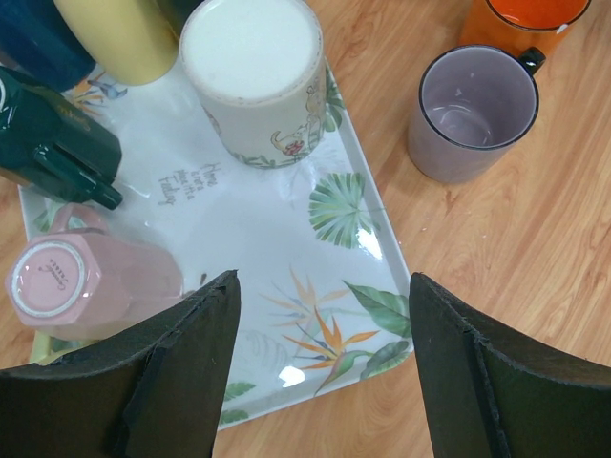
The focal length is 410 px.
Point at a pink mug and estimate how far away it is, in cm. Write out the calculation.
Position in the image: (91, 281)
Endpoints: (65, 339), (120, 241)
Apparent span = sqrt((120 - 65)**2 + (339 - 241)**2) = 112 px
Physical span ~ 7.1 cm
Depth = focal length * physical span / apparent span = 410 * 7.1 / 112 = 26.0 cm
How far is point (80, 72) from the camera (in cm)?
40.6
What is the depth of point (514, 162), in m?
0.385
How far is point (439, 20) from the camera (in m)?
0.422
